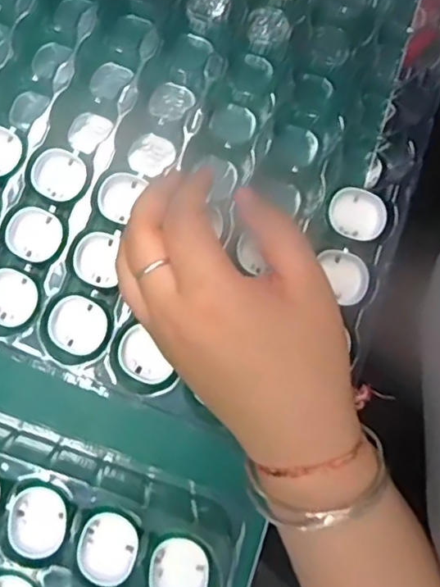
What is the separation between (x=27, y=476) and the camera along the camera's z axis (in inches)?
12.11

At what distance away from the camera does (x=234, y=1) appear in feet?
1.186

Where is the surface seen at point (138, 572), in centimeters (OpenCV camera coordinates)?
(-4.2, 13.0, 32.0)

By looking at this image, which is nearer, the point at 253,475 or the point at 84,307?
the point at 253,475

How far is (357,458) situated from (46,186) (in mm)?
206

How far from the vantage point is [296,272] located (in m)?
0.274

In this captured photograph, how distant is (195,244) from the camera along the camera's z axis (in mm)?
260

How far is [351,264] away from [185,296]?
0.117 metres

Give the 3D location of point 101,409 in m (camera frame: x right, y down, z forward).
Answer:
(-0.071, 0.064, 0.362)

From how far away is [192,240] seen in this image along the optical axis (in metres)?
0.260

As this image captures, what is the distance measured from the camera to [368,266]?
331 mm

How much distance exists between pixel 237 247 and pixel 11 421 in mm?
159

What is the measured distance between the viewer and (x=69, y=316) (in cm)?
32.7

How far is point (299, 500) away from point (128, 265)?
0.122 m

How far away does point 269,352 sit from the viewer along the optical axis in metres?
0.261

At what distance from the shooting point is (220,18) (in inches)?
14.46

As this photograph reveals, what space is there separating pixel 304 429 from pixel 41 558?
143 millimetres

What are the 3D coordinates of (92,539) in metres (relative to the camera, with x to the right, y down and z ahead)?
(-0.065, 0.118, 0.322)

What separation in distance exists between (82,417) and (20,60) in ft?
0.728
